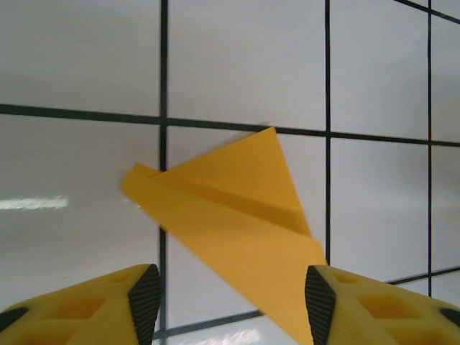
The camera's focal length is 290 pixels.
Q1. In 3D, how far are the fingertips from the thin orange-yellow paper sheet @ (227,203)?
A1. 5.6 cm

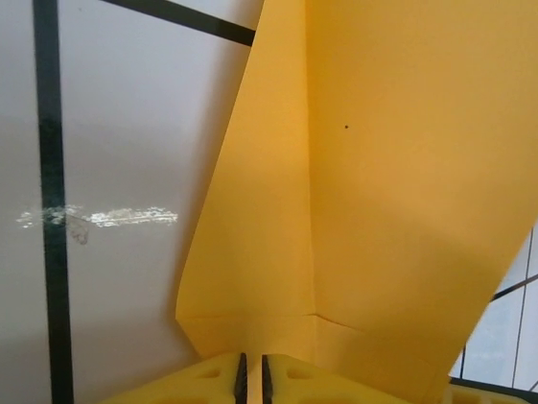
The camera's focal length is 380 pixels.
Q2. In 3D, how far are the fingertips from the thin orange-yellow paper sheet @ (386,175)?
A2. 5.7 cm

